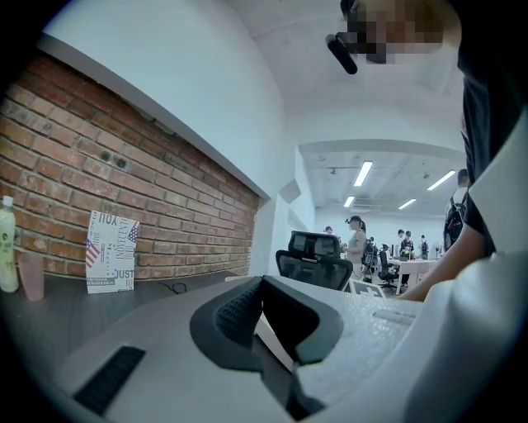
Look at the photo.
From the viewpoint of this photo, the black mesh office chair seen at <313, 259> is 0.715 meters away.
